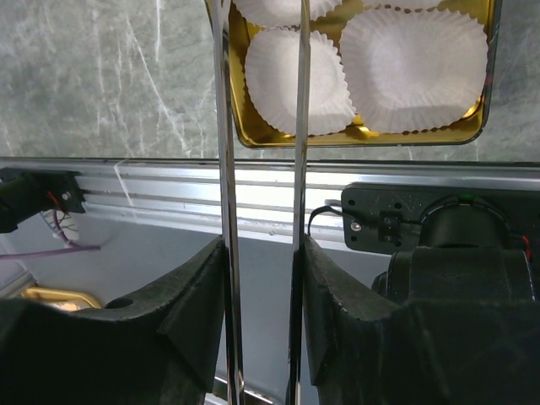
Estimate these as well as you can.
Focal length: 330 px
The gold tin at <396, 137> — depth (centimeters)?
About 22.8 centimeters.
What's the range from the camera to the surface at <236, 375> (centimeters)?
11.8 centimeters or so.
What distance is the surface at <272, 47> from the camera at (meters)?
Approximately 0.256 meters.
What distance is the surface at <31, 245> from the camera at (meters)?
Approximately 0.684 meters.
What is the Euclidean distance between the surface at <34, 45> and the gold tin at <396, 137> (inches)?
Straight line: 16.9 inches.
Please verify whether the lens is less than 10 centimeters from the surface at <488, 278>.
Nope
